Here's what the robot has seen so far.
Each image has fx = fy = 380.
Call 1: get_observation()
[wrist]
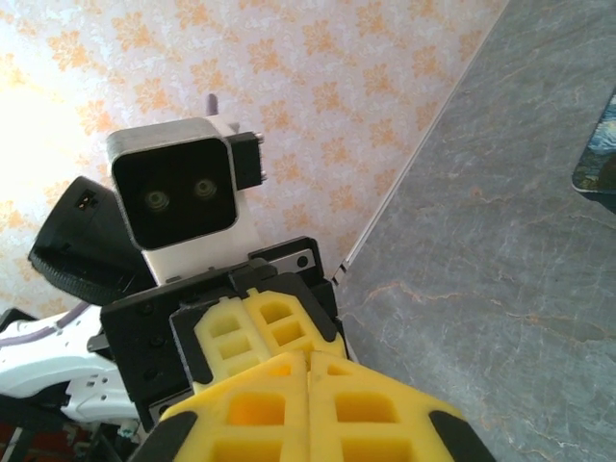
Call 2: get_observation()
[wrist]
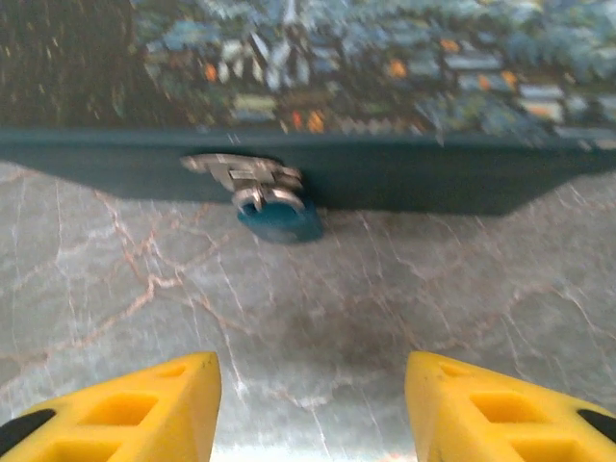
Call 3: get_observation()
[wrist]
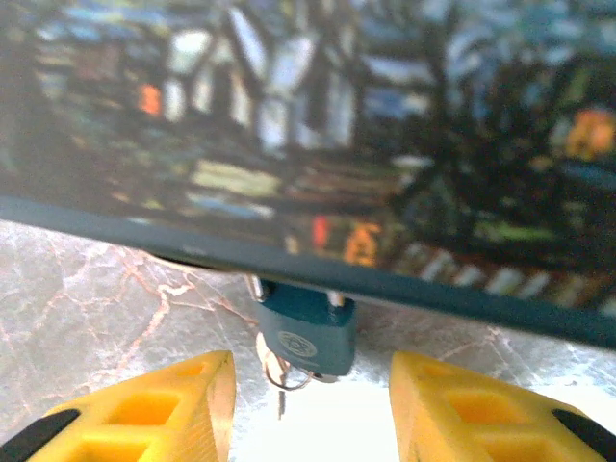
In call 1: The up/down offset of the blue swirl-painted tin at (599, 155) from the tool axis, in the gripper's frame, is 0.4 cm up.
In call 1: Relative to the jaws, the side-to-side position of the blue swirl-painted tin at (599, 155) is 20.0 cm to the right.
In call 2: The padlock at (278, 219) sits 4.5 cm from the gripper's fingertips.
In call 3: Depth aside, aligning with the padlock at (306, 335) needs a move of 0.2 cm to the left and 1.5 cm up.
